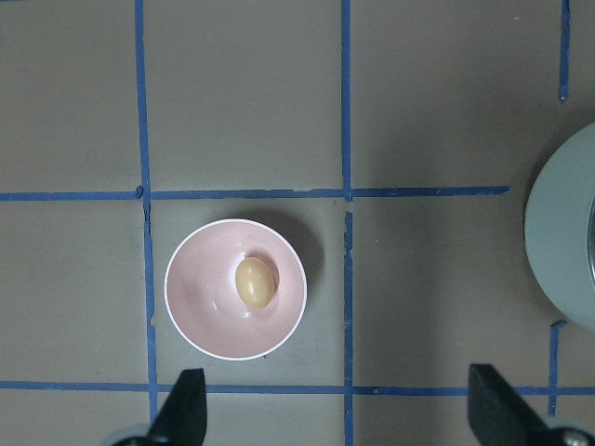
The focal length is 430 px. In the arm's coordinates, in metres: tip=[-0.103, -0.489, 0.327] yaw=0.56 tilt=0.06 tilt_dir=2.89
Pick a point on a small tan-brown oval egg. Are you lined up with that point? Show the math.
Small tan-brown oval egg: pixel (255, 283)
Spot straight below the gripper: (325, 252)
Gap right in the picture ≈ -0.078 m
Gap up in the picture ≈ -0.029 m
Picture right, in the arm's axes = (cos(yaw), sin(yaw)) = (cos(0.56), sin(0.56)) = (0.847, 0.531)
Picture up, in the arm's axes = (-sin(yaw), cos(yaw)) = (-0.531, 0.847)
Move = gap right × picture right + gap up × picture up = -0.078 × (0.847, 0.531) + (-0.029) × (-0.531, 0.847) = (-0.051, -0.066) m
Goal = tip + move = (-0.103, -0.489) + (-0.051, -0.066) = (-0.154, -0.555) m
Distance to move = √((-0.051)² + (-0.066)²) = 0.083 m
Lined up (within 0.02 m)? 0.083 ≥ 0.02, so no
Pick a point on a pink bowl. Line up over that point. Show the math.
Pink bowl: pixel (209, 315)
Spot straight below the gripper: (325, 252)
Gap right in the picture ≈ -0.134 m
Gap up in the picture ≈ -0.066 m
Picture right, in the arm's axes = (cos(yaw), sin(yaw)) = (cos(0.56), sin(0.56)) = (0.847, 0.531)
Picture up, in the arm's axes = (-sin(yaw), cos(yaw)) = (-0.531, 0.847)
Move = gap right × picture right + gap up × picture up = -0.134 × (0.847, 0.531) + (-0.066) × (-0.531, 0.847) = (-0.078, -0.127) m
Goal = tip + move = (-0.103, -0.489) + (-0.078, -0.127) = (-0.181, -0.616) m
Distance to move = √((-0.078)² + (-0.127)²) = 0.149 m
Already lined up (within 0.02 m)? 0.149 ≥ 0.02, so no
